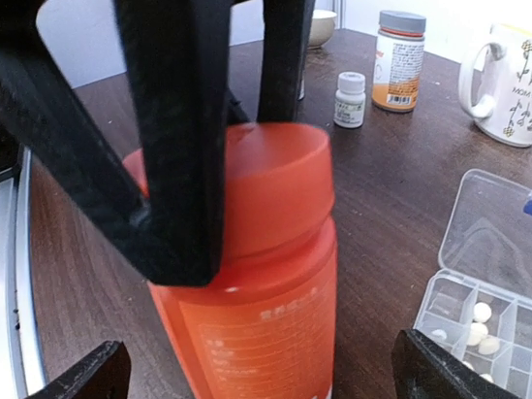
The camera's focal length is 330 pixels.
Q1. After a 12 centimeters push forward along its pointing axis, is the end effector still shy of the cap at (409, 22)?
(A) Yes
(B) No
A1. (A)

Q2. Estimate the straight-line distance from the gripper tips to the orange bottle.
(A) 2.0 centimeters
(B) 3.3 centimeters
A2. (B)

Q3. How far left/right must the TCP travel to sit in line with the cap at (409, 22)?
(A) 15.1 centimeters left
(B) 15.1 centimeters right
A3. (B)

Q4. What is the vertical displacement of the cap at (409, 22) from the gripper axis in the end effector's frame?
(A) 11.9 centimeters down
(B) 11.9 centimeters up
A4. (B)

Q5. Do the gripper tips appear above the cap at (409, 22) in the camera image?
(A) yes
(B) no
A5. (B)

